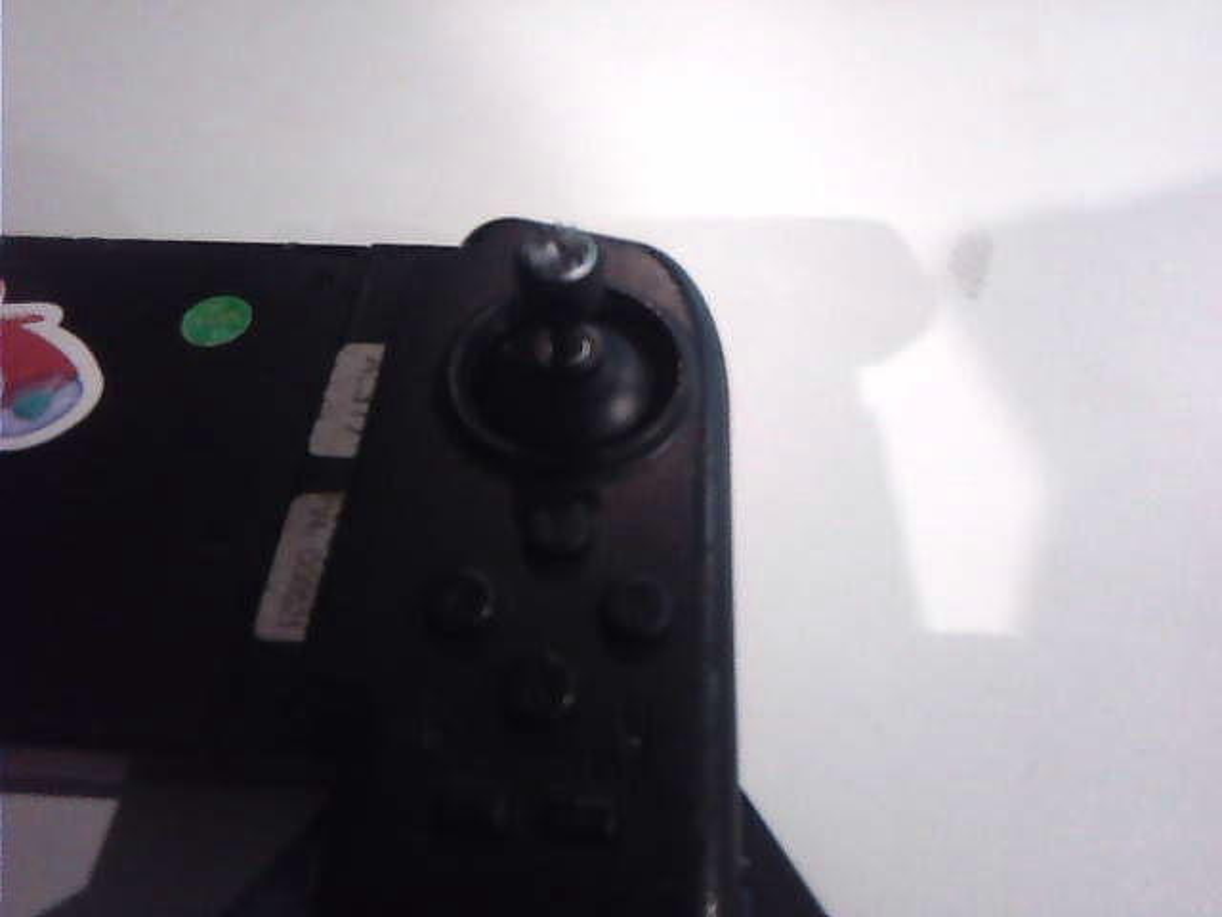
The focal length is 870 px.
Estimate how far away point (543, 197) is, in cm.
17.9
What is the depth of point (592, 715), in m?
0.08
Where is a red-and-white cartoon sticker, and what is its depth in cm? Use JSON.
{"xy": [48, 367], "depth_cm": 12.2}
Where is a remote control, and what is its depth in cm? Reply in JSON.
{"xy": [371, 516], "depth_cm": 9.7}
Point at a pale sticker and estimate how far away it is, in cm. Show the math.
Position in the image: (302, 549)
Edge pixels: (277, 640), (318, 493)
Apparent span = sqrt((318 - 277)**2 + (640 - 493)**2) = 153 px
True span ~ 1.9 cm
Depth = focal length * true span / apparent span = 870 * 1.9 / 153 = 10.8 cm
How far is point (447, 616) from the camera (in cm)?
8.7
